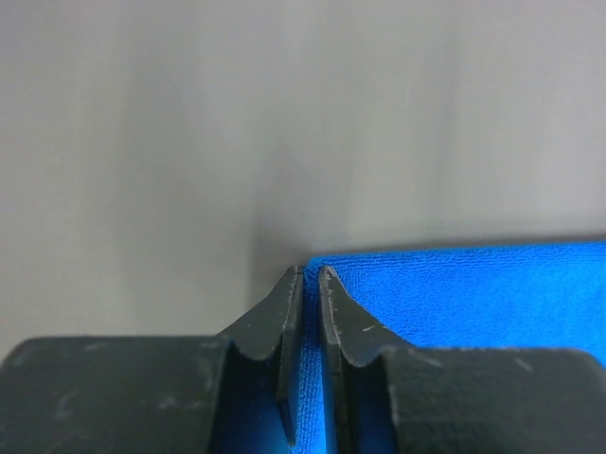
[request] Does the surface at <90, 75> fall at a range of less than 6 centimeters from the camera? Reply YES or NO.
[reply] NO
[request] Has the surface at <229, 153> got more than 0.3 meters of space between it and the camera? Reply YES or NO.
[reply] NO
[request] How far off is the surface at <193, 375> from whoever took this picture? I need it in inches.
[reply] 1.3 inches
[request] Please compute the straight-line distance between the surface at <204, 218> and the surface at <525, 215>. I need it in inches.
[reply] 6.1 inches
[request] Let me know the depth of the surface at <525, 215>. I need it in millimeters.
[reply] 185 millimeters
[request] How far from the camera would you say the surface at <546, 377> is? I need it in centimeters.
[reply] 3.1 centimeters
